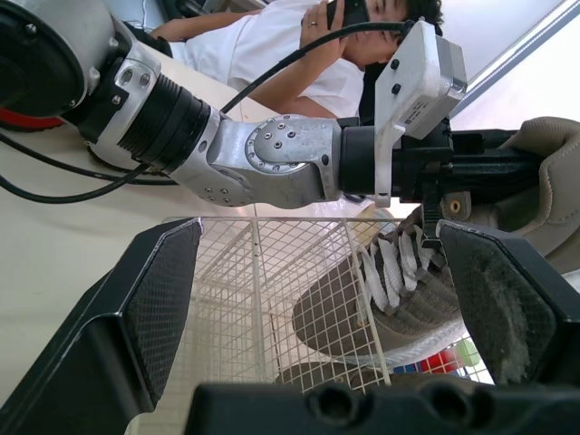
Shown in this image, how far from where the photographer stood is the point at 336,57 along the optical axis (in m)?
0.837

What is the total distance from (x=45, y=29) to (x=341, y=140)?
16.5cm

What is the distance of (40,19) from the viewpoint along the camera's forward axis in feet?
0.521

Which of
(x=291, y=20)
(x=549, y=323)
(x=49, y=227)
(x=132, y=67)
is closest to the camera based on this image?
(x=549, y=323)

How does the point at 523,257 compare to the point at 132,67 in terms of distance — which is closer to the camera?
the point at 523,257

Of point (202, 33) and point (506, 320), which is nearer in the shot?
point (506, 320)

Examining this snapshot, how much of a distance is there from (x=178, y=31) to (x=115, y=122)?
0.883 meters

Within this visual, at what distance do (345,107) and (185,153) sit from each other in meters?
0.779

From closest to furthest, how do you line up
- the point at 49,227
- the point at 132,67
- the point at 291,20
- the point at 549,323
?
the point at 549,323
the point at 132,67
the point at 49,227
the point at 291,20

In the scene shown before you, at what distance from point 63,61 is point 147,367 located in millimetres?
172

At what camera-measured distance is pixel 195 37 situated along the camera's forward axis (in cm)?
93.3

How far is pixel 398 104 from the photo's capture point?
16.9 cm

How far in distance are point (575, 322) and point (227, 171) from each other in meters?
0.212

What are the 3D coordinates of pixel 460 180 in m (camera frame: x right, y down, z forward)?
(0.096, -0.020, 0.198)

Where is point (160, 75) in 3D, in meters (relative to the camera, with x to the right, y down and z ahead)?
(-0.081, -0.089, 0.221)

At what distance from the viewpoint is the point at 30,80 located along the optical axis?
6.88 inches

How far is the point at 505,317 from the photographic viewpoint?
0.071 m

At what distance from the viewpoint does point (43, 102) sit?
0.186m

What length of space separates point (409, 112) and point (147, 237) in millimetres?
137

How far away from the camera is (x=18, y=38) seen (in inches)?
6.28

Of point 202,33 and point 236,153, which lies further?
point 202,33

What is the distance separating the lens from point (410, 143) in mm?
196

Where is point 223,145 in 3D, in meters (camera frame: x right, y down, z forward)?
(-0.046, -0.049, 0.242)
